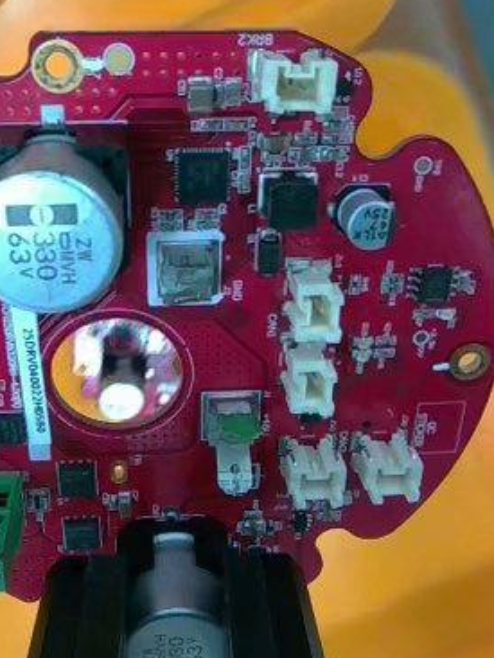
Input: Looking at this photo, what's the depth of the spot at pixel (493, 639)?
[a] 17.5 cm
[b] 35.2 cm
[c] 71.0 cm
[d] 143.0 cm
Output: b
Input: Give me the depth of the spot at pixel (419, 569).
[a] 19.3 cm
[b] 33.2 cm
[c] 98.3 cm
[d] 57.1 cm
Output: b
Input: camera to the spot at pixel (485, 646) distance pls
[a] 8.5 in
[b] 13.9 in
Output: b
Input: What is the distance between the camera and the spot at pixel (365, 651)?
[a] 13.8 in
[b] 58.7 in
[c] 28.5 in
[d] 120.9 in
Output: a
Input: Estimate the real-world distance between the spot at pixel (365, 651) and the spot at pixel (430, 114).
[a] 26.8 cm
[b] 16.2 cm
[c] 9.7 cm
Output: a
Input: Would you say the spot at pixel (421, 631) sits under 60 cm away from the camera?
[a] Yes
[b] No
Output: a
